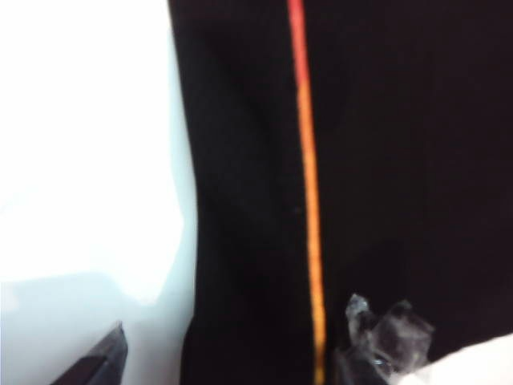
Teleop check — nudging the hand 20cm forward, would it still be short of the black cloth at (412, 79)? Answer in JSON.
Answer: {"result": false}
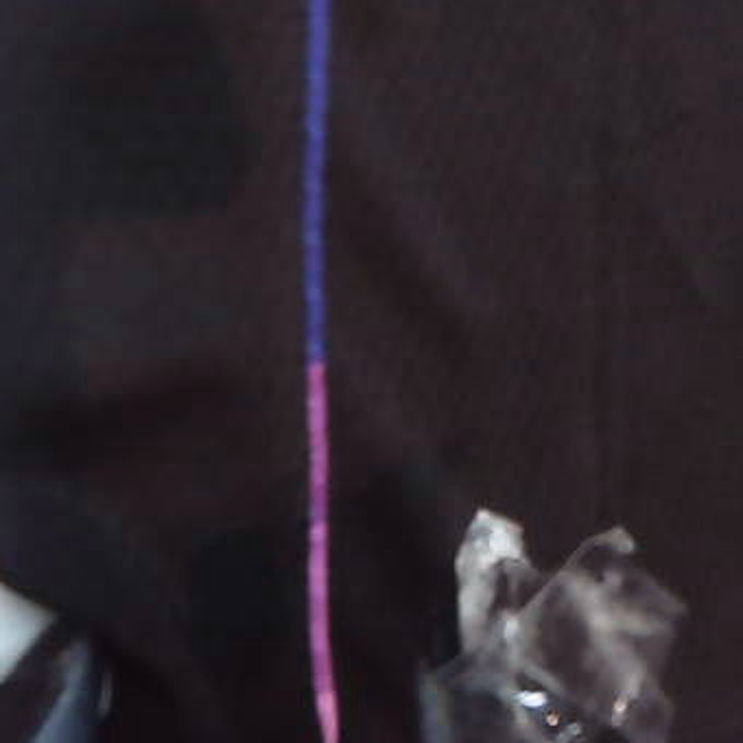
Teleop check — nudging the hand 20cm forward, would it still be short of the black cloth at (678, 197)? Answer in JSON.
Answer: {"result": false}
